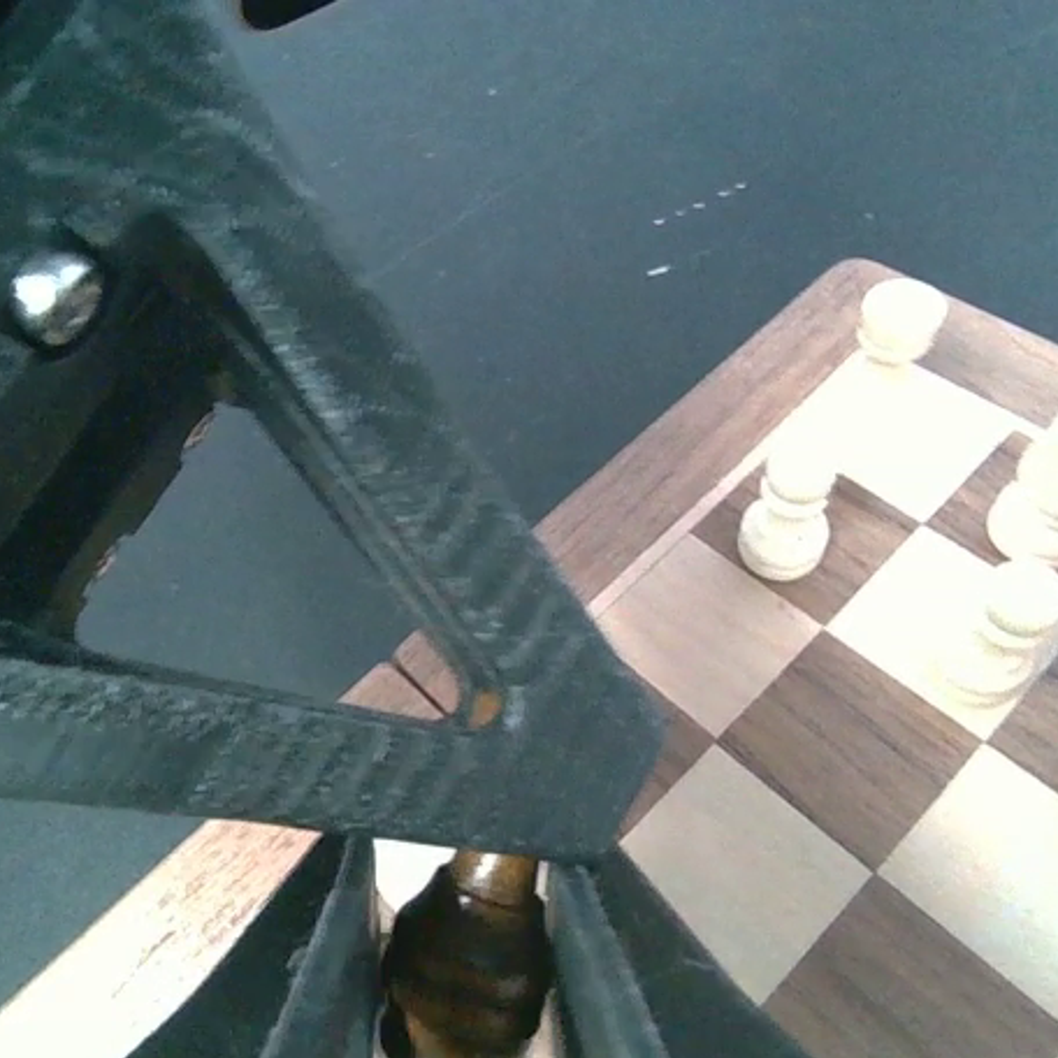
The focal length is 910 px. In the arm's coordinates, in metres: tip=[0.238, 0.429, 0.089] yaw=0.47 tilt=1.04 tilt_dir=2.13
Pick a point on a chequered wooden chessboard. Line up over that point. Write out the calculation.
Chequered wooden chessboard: at (896, 859)
Spot straight below the gripper: (462, 875)
Gap right in the image ≈ 0.060 m
Gap up in the image ≈ 0.014 m
Image right, in the arm's axes = (cos(yaw), sin(yaw)) = (cos(0.47), sin(0.47)) = (0.892, 0.453)
Image up, in the arm's axes = (-sin(yaw), cos(yaw)) = (-0.453, 0.892)
Move = gap right * image right + gap up * image up = 0.060 * (0.892, 0.453) + 0.014 * (-0.453, 0.892) = (0.047, 0.040) m
New position = tip + move = (0.238, 0.429) + (0.047, 0.040) = (0.285, 0.469) m
Length of the move = sqrt(0.047^2 + 0.040^2) = 0.062 m
Lined up before moving (within 0.02 m)? 0.062 >= 0.02, so no
